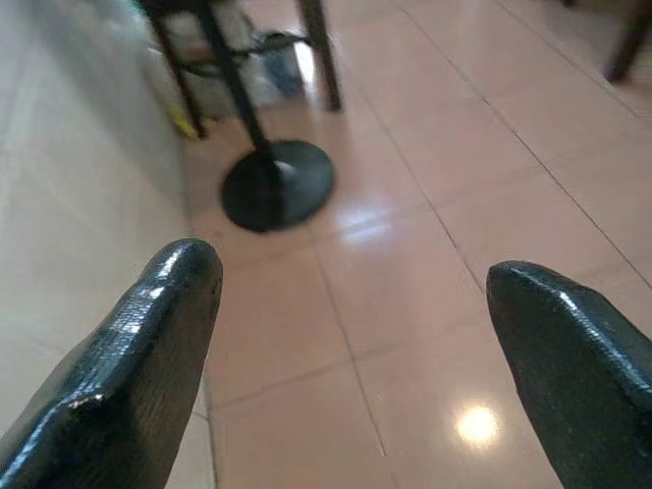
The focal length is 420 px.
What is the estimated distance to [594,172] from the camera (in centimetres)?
90.9

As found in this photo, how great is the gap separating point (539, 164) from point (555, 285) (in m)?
0.989

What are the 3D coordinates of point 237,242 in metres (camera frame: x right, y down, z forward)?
(-0.206, 0.002, 0.943)

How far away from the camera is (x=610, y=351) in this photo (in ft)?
0.204

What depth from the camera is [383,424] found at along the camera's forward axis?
72.8cm

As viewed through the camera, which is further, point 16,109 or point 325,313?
point 325,313

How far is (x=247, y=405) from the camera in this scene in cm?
78.3

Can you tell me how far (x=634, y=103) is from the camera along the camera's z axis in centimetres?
101.3

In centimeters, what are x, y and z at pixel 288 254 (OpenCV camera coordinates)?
(-8.7, 2.6, 90.7)

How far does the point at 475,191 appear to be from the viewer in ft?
3.047

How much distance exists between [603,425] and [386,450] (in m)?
0.723

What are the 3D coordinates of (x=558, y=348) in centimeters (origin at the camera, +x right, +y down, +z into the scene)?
(4.1, 1.9, 7.3)

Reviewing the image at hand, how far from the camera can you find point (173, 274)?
7.9 centimetres

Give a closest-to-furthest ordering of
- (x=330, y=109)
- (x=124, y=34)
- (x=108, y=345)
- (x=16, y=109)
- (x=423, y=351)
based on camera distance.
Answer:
(x=108, y=345)
(x=16, y=109)
(x=423, y=351)
(x=124, y=34)
(x=330, y=109)

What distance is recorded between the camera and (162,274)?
0.078 metres

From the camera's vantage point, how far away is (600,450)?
63 millimetres

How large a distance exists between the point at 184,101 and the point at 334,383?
30.60 inches

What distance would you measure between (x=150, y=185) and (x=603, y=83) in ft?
3.755

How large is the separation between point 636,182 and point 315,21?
0.786m

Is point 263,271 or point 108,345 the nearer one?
point 108,345

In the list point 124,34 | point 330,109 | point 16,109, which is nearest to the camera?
point 16,109

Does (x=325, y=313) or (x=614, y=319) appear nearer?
(x=614, y=319)

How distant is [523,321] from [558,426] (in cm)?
2.1
